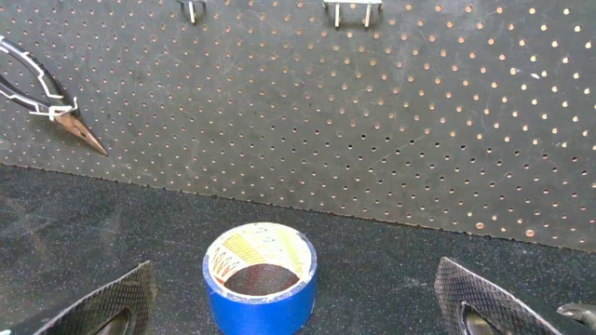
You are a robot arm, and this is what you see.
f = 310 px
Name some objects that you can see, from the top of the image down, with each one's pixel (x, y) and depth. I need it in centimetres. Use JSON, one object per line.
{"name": "black handled pliers", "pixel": [58, 109], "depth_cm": 38.0}
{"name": "blue tape roll", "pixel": [286, 312], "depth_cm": 22.6}

